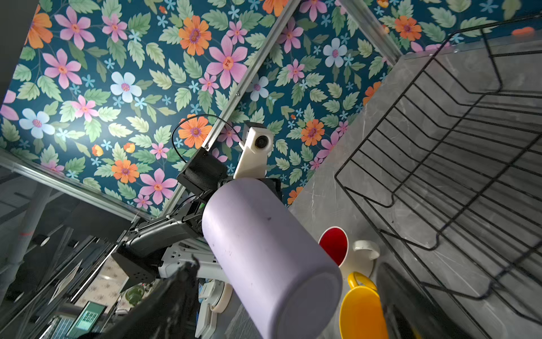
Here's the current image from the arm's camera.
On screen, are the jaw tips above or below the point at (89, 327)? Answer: Above.
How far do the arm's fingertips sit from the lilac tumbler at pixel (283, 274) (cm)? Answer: ~2.8 cm.
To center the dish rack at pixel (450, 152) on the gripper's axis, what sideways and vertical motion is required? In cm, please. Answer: Right: 31.9 cm; down: 5.7 cm.
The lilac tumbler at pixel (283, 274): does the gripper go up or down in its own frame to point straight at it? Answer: Down.
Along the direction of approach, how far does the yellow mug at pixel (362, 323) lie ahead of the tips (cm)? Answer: ~9.5 cm.
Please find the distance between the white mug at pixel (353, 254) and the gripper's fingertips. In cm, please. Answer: ~30.5 cm.
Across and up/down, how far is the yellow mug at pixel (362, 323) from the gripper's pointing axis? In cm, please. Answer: Right: 12.2 cm; down: 25.0 cm.
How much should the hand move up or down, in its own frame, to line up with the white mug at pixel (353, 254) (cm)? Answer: Down: 21.1 cm.
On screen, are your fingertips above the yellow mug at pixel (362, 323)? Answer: Yes.
